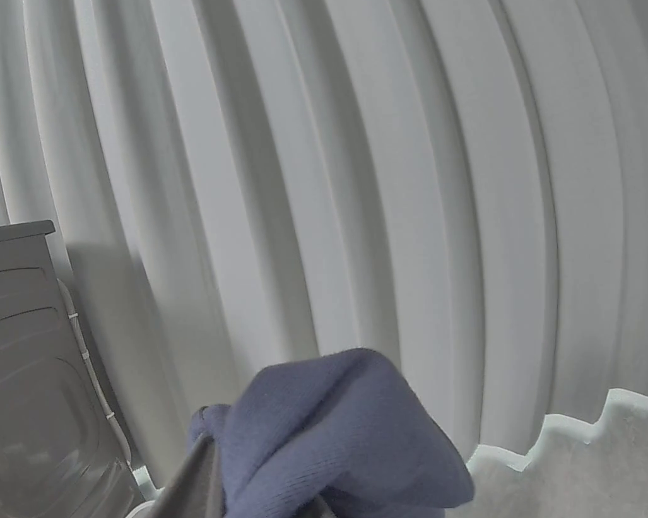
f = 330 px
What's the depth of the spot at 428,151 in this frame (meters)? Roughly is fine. approximately 0.63 meters
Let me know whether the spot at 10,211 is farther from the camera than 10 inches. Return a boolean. true
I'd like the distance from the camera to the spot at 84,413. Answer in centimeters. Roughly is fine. approximately 52 centimeters
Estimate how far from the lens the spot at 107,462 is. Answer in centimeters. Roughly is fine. approximately 54 centimeters
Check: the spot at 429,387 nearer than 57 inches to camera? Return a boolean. true
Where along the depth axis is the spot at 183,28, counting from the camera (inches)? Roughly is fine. approximately 23 inches
